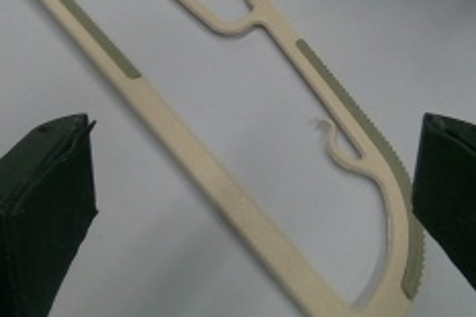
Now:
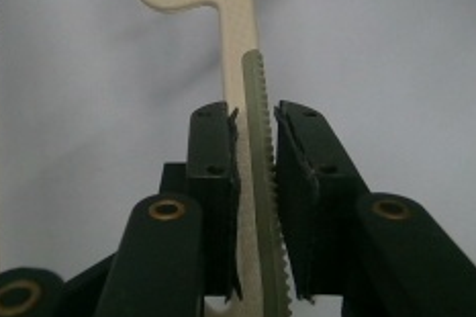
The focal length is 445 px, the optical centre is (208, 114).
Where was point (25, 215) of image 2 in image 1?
hidden
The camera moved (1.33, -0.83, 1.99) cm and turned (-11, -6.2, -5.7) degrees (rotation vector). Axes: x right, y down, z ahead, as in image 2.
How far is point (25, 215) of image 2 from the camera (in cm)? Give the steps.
Same point in image 1: hidden, so can't triangulate
Depth by eye: about 14.1 cm
